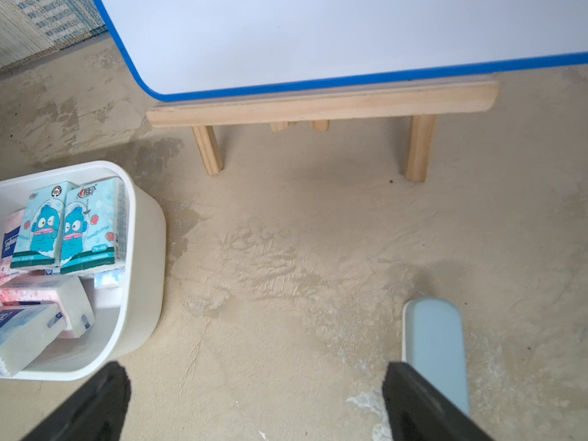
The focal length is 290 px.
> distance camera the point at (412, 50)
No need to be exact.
0.17 meters.
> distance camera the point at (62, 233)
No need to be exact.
0.24 meters.
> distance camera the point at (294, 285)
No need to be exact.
0.25 meters.
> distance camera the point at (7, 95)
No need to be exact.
0.39 meters.
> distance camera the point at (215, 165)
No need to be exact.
0.27 meters.
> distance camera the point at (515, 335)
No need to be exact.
0.21 meters.
